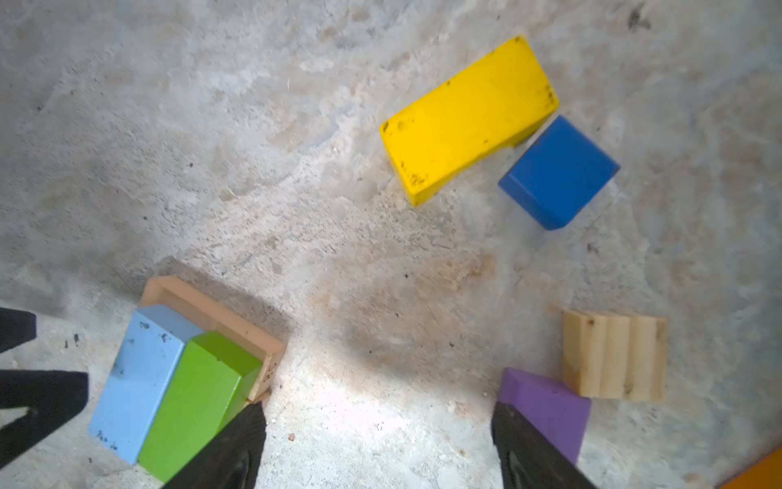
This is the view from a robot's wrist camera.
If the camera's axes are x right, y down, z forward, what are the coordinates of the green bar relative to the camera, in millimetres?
(-68, 43, 115)
